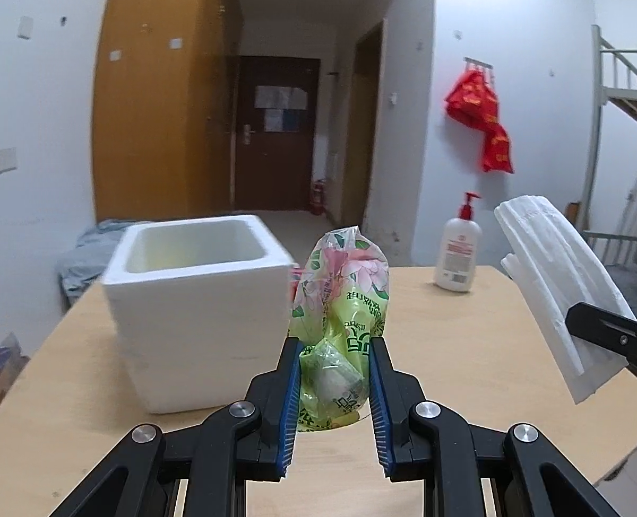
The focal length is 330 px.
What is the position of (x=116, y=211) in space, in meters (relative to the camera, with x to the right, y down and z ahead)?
(-1.140, -0.268, 1.578)

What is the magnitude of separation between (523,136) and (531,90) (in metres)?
0.327

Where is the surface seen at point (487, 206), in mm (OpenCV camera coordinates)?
(1038, -329, 1814)

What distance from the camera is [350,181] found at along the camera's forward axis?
3.153 metres

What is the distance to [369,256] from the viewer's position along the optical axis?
13.8cm

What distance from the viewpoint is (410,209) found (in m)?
1.850

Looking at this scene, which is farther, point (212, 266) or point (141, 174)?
point (141, 174)

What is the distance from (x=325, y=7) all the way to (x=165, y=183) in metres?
2.858

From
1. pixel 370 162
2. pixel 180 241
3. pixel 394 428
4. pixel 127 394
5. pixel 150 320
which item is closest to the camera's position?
pixel 394 428

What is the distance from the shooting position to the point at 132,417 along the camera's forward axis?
0.924 ft

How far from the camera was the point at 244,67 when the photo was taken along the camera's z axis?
3.529 m

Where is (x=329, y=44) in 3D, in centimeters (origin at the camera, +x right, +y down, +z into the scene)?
(11.1, -276.3, 356.1)

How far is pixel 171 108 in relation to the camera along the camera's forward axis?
56.75 inches

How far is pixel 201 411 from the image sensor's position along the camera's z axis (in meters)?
0.309

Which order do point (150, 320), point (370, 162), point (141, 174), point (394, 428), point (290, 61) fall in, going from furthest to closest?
point (290, 61) > point (370, 162) > point (141, 174) > point (150, 320) > point (394, 428)

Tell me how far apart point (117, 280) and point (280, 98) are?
4.083 metres

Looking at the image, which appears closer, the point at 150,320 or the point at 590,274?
the point at 590,274

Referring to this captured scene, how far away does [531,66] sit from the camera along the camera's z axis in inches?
59.41

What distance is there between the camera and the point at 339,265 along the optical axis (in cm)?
13.2

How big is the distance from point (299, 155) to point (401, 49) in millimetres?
2394

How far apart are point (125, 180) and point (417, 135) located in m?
1.651

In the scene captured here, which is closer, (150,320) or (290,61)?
(150,320)

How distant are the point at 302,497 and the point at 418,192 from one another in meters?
1.735
